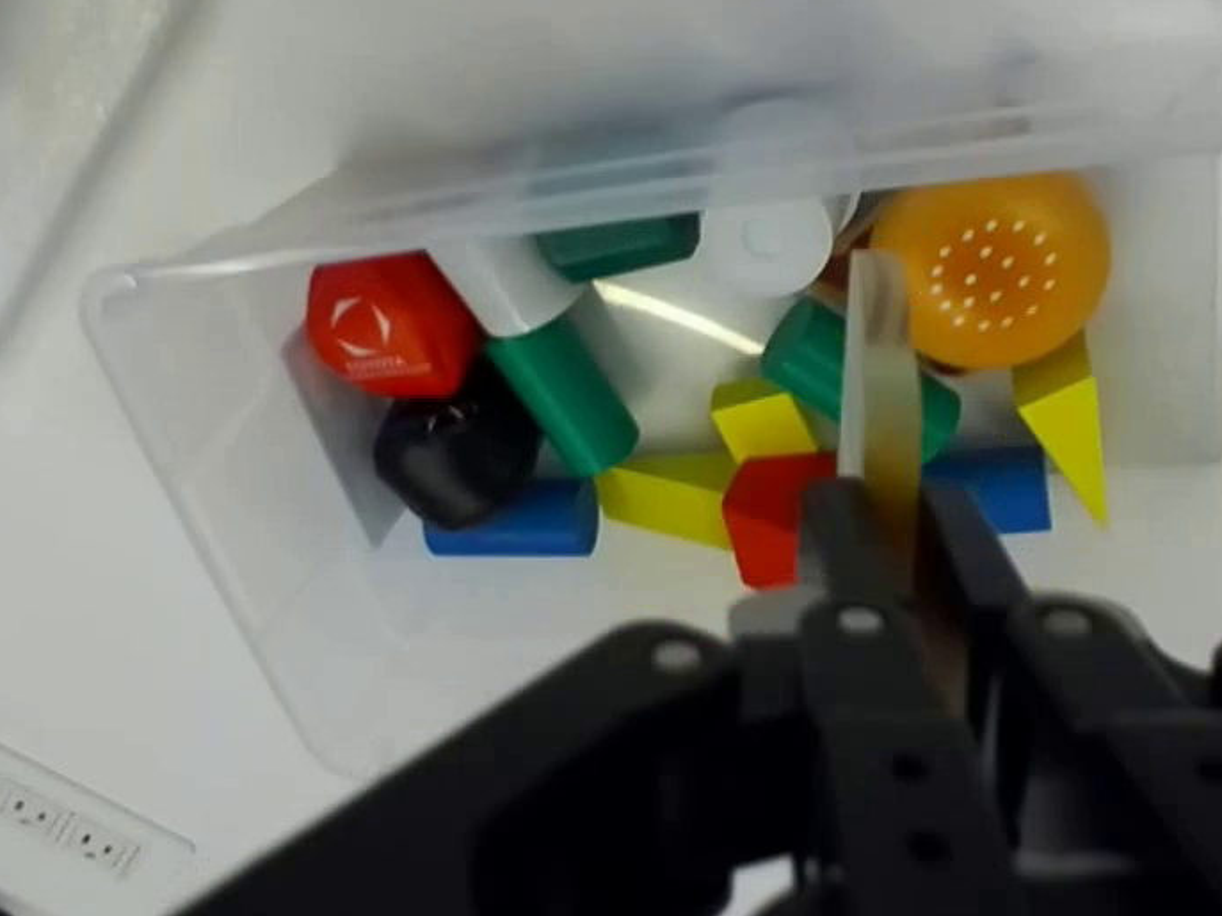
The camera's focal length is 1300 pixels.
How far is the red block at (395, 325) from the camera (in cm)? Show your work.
Physical span ≈ 5.2 cm
Opposite edges: (305, 325), (477, 325)
Span in the image = 477 - 305 = 172 px
Distance = focal length × physical span / span in the image = 1300 × 5.2 / 172 = 39.3 cm
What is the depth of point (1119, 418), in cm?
42.9
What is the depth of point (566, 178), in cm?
33.2
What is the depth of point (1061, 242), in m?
0.35
